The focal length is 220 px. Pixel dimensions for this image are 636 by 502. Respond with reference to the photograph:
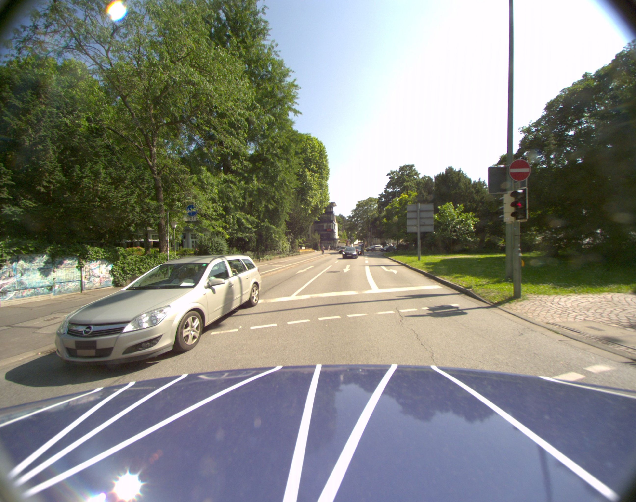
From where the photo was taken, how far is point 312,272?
1489 cm

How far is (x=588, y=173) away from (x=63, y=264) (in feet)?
75.1

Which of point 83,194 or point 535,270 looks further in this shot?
point 535,270

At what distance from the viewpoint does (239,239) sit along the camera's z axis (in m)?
21.1

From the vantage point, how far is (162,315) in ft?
10.8

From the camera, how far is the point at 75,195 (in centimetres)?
717

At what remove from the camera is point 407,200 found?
36189mm

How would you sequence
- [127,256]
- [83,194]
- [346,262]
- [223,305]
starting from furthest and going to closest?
[346,262] > [127,256] > [83,194] > [223,305]

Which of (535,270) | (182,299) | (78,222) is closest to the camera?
(182,299)

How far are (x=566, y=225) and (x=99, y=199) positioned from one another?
65.1 feet

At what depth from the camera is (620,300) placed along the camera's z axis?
582 centimetres

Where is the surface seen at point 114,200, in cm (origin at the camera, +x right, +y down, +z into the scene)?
(-707, -182, 770)

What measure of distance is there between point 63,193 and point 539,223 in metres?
21.5

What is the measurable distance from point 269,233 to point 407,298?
17.6 meters

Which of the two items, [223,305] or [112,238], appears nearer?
[223,305]

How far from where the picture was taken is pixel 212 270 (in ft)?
15.5

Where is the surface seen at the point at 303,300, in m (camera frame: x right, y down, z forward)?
(-0.51, 1.56, 7.34)

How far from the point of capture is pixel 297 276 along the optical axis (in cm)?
1325

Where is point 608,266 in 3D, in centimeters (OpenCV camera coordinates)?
(1417, 65, 1094)

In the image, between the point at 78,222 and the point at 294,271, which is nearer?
the point at 78,222

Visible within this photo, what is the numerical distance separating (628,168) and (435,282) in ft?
34.4

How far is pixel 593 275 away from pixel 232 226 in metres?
21.8

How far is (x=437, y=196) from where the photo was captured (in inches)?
1195
